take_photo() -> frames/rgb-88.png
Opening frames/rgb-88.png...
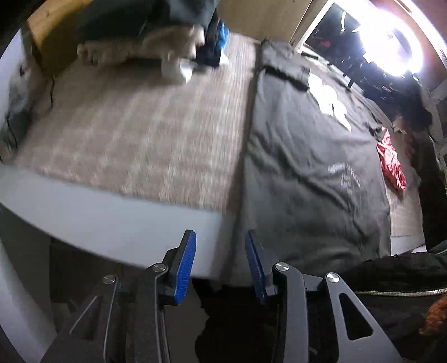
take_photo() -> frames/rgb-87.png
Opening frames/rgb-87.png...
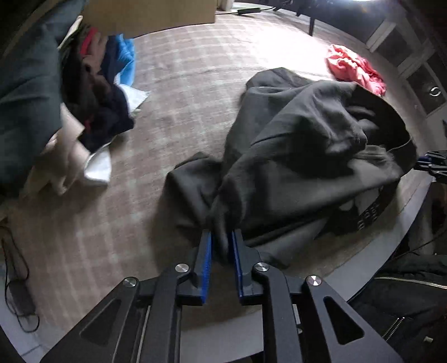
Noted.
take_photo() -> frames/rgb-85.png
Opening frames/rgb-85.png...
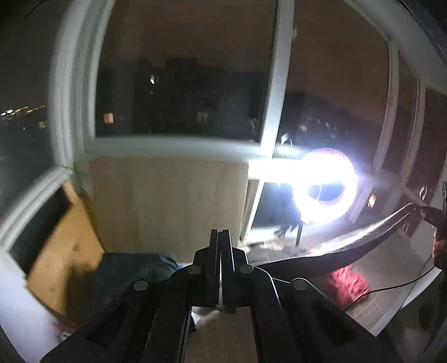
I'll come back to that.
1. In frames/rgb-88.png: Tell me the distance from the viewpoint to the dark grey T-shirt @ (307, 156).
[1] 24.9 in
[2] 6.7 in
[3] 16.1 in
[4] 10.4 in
4
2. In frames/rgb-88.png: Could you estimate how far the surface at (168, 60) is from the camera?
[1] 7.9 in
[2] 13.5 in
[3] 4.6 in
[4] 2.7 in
1
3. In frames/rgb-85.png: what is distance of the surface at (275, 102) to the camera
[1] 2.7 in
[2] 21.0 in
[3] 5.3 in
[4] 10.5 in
2
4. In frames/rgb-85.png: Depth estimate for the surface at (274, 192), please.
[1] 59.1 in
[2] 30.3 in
2
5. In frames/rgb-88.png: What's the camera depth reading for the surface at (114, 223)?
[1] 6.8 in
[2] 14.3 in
1
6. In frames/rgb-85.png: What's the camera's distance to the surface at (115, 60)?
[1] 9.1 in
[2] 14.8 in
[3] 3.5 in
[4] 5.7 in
2
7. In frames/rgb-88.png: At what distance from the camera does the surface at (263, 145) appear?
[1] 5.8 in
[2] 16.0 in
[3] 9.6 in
3
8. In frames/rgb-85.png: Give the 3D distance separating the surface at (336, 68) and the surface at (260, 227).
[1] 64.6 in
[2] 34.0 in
2
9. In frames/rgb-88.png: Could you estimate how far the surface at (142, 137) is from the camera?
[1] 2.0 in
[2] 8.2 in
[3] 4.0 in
2
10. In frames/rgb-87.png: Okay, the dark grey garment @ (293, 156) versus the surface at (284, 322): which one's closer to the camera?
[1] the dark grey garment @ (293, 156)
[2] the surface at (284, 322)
2
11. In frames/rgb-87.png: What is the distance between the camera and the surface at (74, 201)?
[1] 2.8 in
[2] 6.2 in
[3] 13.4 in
2
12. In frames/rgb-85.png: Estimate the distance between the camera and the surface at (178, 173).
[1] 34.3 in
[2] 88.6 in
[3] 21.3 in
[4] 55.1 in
3
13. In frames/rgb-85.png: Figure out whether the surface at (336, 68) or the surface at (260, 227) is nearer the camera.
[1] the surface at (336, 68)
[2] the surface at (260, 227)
1
